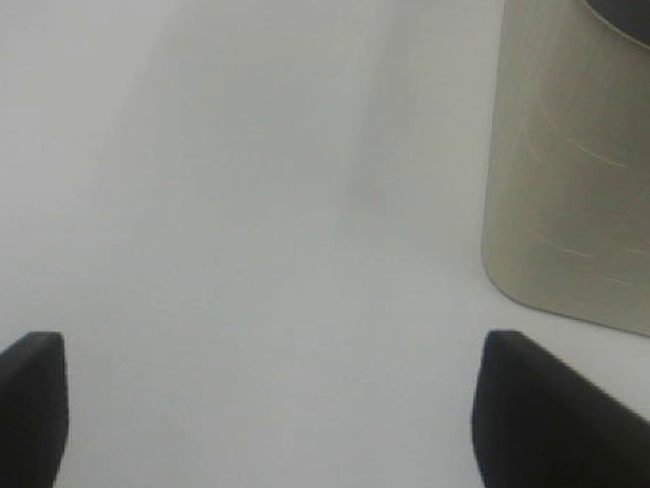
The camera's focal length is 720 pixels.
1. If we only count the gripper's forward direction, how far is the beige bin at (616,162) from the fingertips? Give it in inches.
Something like 7.7 inches.
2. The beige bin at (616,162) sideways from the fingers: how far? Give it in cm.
15.4 centimeters to the right.
